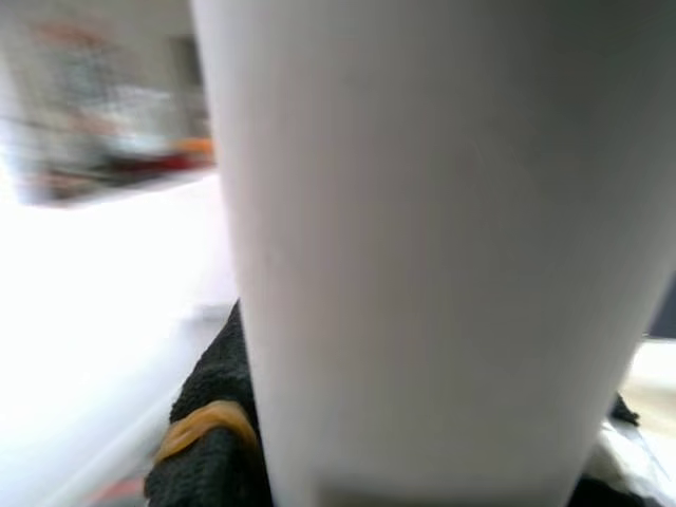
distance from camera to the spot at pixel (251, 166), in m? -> approx. 0.05 m
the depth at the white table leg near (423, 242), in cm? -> approx. 4 cm
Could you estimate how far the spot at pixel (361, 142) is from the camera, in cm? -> approx. 4 cm
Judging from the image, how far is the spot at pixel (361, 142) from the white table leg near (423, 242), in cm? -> approx. 1 cm
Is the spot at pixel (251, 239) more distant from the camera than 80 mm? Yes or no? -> no
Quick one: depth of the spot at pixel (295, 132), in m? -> approx. 0.04 m
